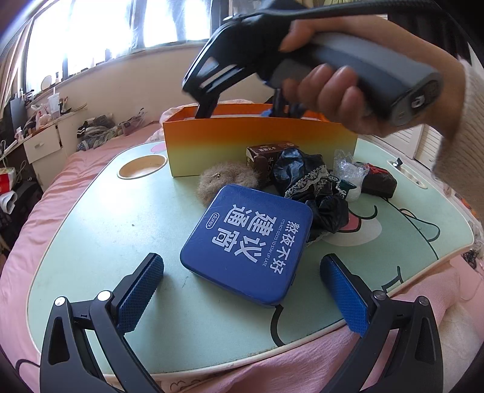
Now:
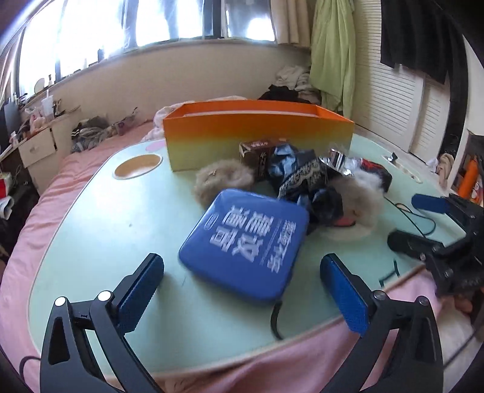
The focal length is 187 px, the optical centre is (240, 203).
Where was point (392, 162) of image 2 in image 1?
[397, 167]
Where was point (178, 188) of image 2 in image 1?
[183, 189]
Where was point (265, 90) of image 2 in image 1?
[272, 94]
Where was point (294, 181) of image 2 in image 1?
[301, 186]
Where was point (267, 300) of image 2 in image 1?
[269, 302]
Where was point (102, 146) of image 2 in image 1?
[108, 145]
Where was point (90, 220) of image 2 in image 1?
[93, 218]
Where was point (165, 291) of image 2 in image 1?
[165, 292]
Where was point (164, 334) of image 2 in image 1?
[162, 334]
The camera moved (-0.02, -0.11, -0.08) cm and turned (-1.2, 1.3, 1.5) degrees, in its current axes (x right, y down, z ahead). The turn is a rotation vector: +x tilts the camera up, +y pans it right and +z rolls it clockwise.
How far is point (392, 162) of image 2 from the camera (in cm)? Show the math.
Match in image 1: (397, 167)
Lens distortion: too large to triangulate
Depth by eye: about 27.2 cm
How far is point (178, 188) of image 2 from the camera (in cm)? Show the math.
Match in image 1: (183, 189)
Lens distortion: small
With the camera's turn undone = (183, 189) rotated by (1.2, -1.3, -1.5) degrees = (178, 187)
Parallax in y = 187 - 188 = -1 px, too small to triangulate
Depth by eye: about 19.3 cm
